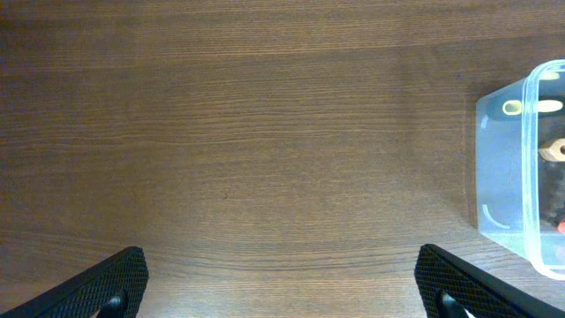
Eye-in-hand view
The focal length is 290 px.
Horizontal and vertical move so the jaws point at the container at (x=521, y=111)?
right: 20.6 centimeters; up: 0.1 centimeters

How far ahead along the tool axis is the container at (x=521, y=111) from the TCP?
approximately 16.9 centimeters

